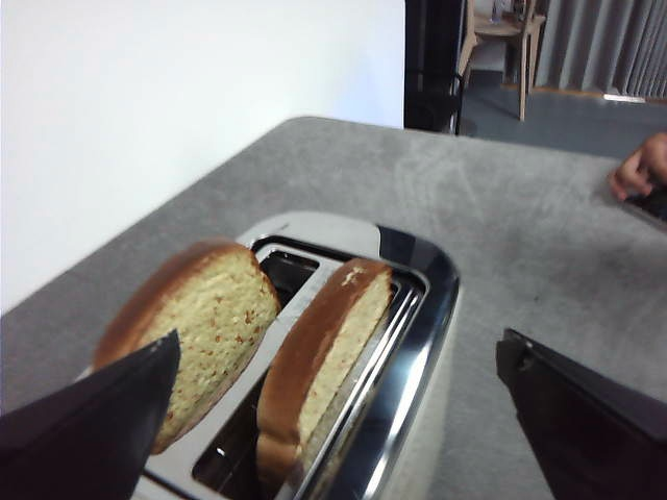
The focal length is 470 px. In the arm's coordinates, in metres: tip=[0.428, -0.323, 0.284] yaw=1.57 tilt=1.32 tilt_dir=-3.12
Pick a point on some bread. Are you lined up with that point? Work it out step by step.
Bread: pixel (323, 366)
Spot straight below the gripper: below the image
Offset right in the image ≈ -0.012 m
Offset up in the image ≈ 0.036 m
Image right, in the arm's axes = (cos(yaw), sin(yaw)) = (cos(1.57), sin(1.57)) = (0.001, 1.000)
Image up, in the arm's axes = (-sin(yaw), cos(yaw)) = (-1.000, 0.001)
Move = offset right × image right + offset up × image up = -0.012 × (0.001, 1.000) + 0.036 × (-1.000, 0.001) = (-0.036, -0.012) m
New position = tip + move = (0.428, -0.323) + (-0.036, -0.012) = (0.392, -0.335) m
Distance to move = √((-0.036)² + (-0.012)²) = 0.038 m
Lined up (within 0.02 m)? 0.038 ≥ 0.02, so no
